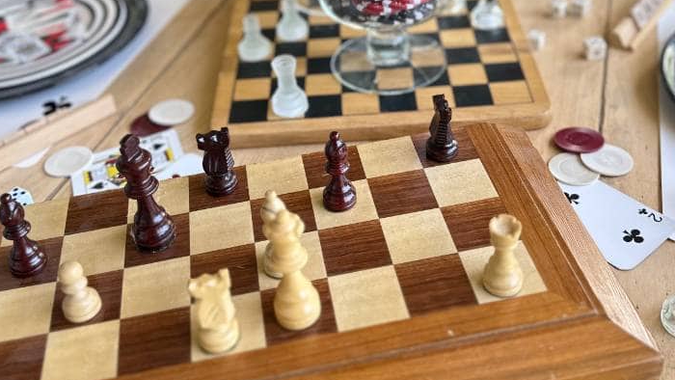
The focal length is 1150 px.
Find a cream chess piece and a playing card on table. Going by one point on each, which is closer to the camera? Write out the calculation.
Cream chess piece: at (293, 278), depth: about 56.4 cm
Playing card on table: at (619, 223), depth: about 65.6 cm
Comparison: 56.4 < 65.6
Closer: cream chess piece
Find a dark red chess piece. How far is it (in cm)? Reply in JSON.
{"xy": [143, 193], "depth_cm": 61.9}
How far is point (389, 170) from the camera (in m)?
0.66
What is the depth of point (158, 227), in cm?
61.9
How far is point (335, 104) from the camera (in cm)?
76.8
